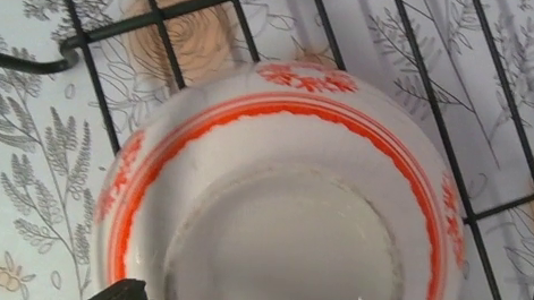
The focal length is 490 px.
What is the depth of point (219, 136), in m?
0.112
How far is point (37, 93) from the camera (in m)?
0.182
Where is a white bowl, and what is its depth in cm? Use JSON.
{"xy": [279, 219], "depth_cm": 10.1}
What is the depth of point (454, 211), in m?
0.131
